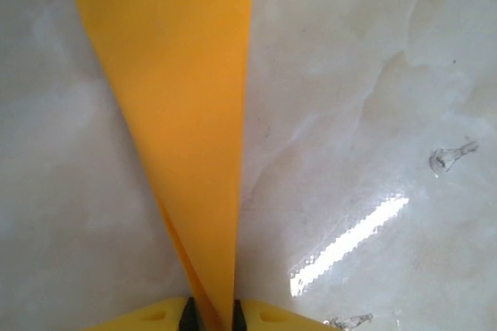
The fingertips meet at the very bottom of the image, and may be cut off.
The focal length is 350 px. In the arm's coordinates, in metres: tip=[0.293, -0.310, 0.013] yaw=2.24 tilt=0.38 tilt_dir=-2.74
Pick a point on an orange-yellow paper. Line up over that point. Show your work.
Orange-yellow paper: at (167, 29)
Going straight down, the gripper lands at: (213, 315)
Offset right in the picture ≈ -0.012 m
Offset up in the picture ≈ 0.072 m
Picture right, in the arm's axes = (cos(yaw), sin(yaw)) = (cos(2.24), sin(2.24)) = (-0.620, 0.784)
Picture up, in the arm's axes = (-sin(yaw), cos(yaw)) = (-0.784, -0.620)
Move = offset right · picture right + offset up · picture up = -0.012 · (-0.620, 0.784) + 0.072 · (-0.784, -0.620) = (-0.049, -0.054) m
Target = tip + move = (0.293, -0.310) + (-0.049, -0.054) = (0.244, -0.364) m
Length of the move = √((-0.049)² + (-0.054)²) = 0.073 m
Already lined up (within 0.02 m)? 0.073 ≥ 0.02, so no
